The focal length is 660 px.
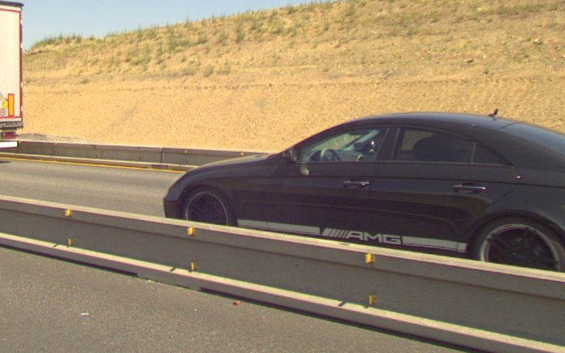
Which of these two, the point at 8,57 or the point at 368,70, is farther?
the point at 368,70

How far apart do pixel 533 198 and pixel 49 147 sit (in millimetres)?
14076

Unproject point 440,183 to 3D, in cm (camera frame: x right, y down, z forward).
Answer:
(119, 3, 545)

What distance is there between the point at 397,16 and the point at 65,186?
4521 cm

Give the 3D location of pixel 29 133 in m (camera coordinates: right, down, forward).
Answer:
(-6.19, -0.98, 15.58)

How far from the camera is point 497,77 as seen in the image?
1513 inches

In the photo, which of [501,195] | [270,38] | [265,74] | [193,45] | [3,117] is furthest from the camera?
[193,45]

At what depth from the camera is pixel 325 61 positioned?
5146 centimetres

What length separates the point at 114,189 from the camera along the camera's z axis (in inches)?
458

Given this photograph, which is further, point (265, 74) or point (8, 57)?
point (265, 74)

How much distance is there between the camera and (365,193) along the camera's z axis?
574 centimetres

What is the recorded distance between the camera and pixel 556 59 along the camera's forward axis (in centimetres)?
3827

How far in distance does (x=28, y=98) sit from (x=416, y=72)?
2994cm

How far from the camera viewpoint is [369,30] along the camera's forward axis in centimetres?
5326

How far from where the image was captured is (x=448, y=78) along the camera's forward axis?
39915mm

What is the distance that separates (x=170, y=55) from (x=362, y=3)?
18.4 metres

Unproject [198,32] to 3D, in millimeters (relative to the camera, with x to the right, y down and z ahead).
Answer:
(-8391, -13957, 65407)

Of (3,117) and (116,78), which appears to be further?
(116,78)

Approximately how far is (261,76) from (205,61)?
12.8 meters

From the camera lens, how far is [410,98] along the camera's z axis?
39.3 m

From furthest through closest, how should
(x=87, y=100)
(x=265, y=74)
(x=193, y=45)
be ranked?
1. (x=193, y=45)
2. (x=87, y=100)
3. (x=265, y=74)

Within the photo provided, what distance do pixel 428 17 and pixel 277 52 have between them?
12.0 metres

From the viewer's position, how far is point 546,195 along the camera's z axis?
5.11 metres
